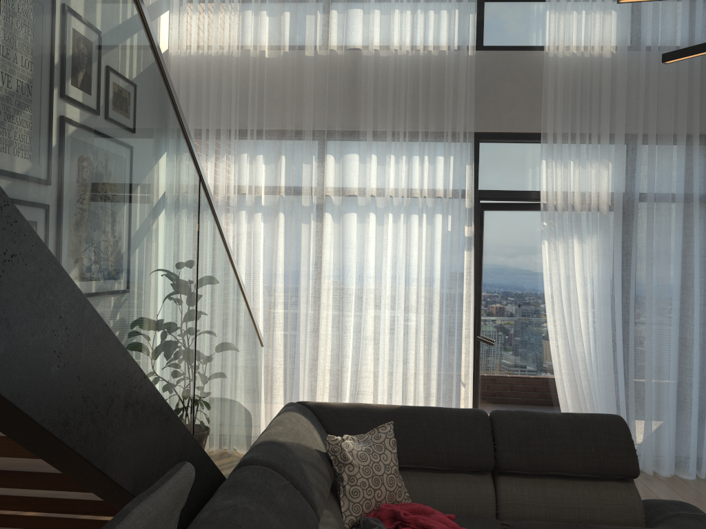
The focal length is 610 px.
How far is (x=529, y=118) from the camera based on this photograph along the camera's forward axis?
15.1 feet

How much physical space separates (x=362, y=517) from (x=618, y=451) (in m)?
1.24

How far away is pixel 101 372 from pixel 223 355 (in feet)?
3.57

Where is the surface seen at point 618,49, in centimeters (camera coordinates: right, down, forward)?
(190, -154, 438)

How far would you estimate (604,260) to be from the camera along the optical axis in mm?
4346

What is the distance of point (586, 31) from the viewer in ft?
14.4

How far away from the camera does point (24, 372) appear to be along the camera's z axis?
104 cm

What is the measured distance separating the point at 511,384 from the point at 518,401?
0.14m

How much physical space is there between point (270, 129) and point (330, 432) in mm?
2461

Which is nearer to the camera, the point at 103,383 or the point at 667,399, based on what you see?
the point at 103,383

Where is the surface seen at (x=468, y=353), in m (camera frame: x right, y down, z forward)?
(0.84, 0.65, 4.44)

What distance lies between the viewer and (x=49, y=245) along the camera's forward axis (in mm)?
1178

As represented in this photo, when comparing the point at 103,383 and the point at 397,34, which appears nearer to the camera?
the point at 103,383

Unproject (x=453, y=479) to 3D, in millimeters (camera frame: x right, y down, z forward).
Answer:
(462, 992, 2815)

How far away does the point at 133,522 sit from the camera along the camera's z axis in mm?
1145

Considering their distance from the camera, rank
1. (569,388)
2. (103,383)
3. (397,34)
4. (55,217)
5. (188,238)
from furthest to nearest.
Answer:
(397,34), (569,388), (188,238), (103,383), (55,217)

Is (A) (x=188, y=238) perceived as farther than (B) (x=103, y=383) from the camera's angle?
Yes

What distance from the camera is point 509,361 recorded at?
4874 millimetres

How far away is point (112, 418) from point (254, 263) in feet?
10.9

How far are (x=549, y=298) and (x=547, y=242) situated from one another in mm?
418

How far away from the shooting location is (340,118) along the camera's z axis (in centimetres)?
452

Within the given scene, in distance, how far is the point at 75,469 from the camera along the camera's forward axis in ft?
4.32

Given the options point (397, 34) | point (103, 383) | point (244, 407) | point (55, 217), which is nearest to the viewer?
point (55, 217)
